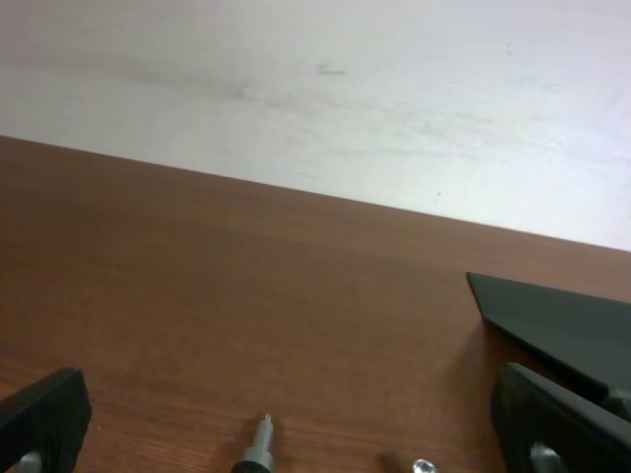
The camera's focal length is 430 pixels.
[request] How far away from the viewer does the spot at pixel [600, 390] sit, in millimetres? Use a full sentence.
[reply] The estimated depth of the spot at pixel [600, 390] from the camera is 267 millimetres.
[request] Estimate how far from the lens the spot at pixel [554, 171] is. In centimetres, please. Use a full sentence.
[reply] In camera coordinates, the spot at pixel [554, 171] has a depth of 59.6 centimetres.
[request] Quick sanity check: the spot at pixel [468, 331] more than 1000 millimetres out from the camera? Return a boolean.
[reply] False
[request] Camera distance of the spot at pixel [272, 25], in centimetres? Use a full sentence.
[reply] The camera sees the spot at pixel [272, 25] at a depth of 53.1 centimetres.
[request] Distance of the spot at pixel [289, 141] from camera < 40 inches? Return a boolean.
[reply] True
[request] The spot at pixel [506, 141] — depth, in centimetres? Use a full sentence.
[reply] The camera sees the spot at pixel [506, 141] at a depth of 58.1 centimetres.
